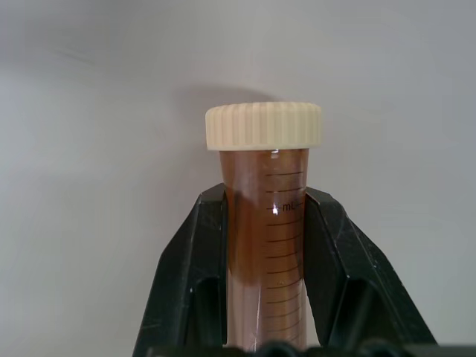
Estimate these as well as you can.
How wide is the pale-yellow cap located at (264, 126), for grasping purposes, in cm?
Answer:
1.3 cm, roughly.
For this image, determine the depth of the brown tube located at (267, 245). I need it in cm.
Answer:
It's 8.4 cm away.
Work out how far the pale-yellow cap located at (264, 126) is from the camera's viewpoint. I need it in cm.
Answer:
It's 7.9 cm away.
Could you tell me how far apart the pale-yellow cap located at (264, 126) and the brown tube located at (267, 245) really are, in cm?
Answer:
Close to 3.4 cm.
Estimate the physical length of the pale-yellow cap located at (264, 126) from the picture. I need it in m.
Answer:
around 0.035 m
